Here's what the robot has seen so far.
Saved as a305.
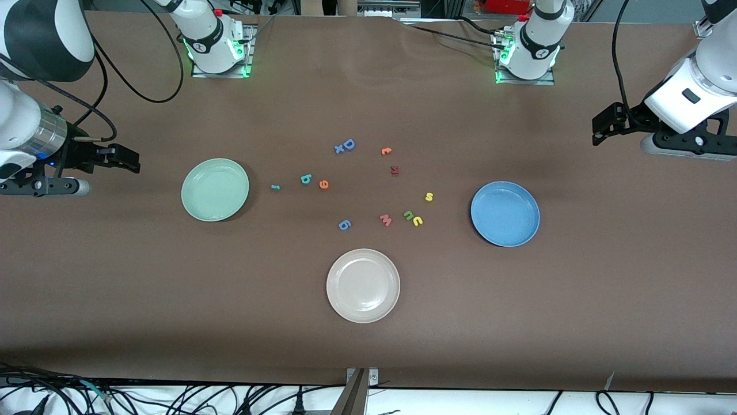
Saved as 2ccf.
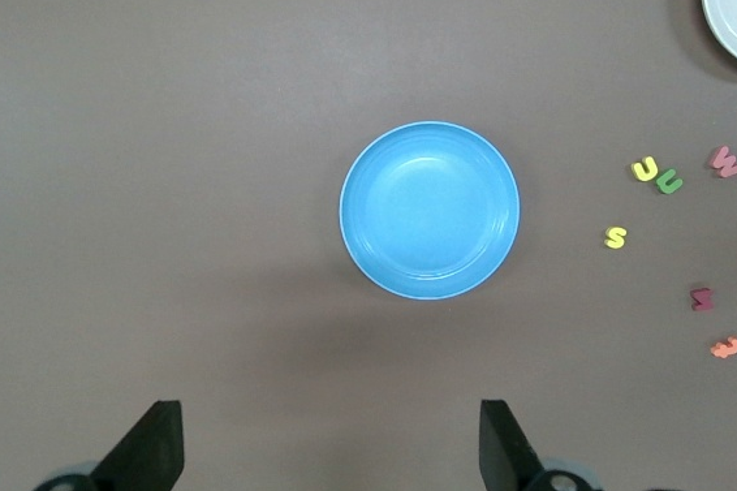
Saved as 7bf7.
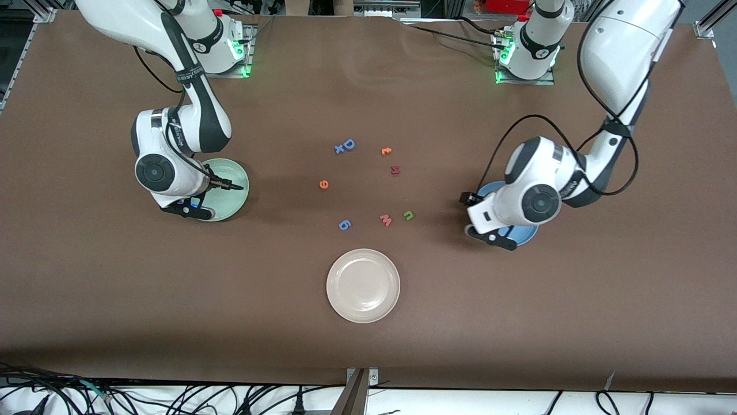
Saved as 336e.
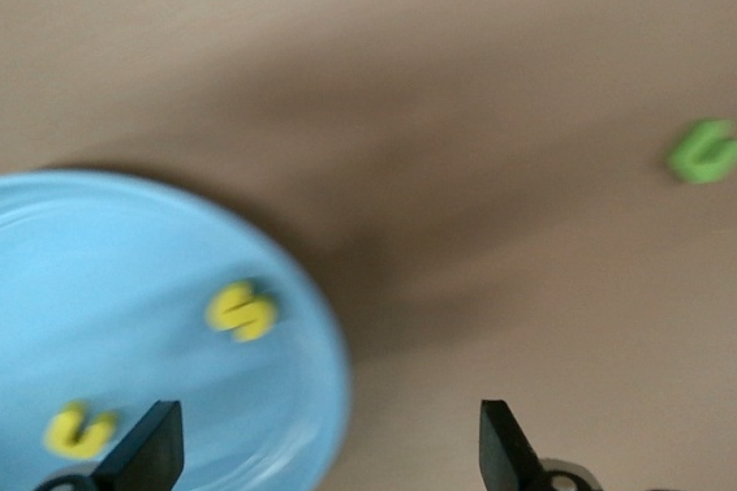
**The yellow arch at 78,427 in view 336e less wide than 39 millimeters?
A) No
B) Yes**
B

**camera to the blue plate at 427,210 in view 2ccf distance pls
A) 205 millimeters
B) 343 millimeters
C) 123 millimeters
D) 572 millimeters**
D

